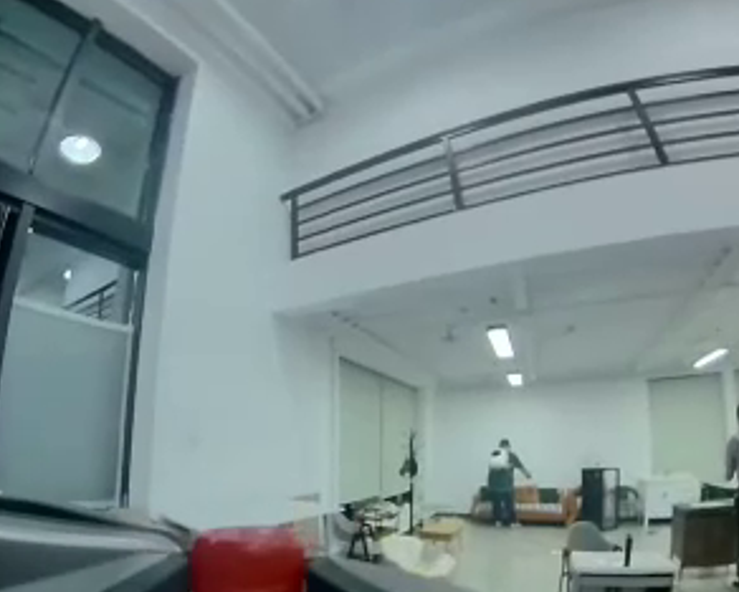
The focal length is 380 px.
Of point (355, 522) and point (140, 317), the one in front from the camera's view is point (140, 317).
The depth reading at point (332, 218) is three hundred sixty-seven centimetres.
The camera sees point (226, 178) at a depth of three hundred twenty-one centimetres.
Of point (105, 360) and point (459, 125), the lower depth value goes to point (105, 360).
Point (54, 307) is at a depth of one hundred eighty-six centimetres.
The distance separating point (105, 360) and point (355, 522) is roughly three hundred sixteen centimetres.
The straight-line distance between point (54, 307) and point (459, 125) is three hundred fifty-three centimetres.
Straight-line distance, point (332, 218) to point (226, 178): one hundred five centimetres.
